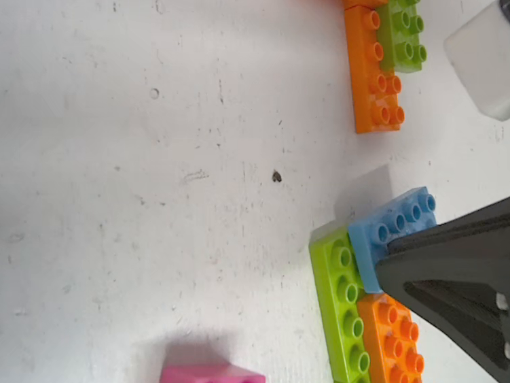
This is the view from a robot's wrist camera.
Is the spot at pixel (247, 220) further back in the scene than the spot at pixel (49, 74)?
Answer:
Yes
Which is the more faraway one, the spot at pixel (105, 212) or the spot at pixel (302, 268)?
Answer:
The spot at pixel (302, 268)
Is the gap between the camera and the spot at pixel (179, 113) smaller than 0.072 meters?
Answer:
No
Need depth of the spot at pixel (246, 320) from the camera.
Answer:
0.190 meters
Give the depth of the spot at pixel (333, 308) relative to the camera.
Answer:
0.212 meters
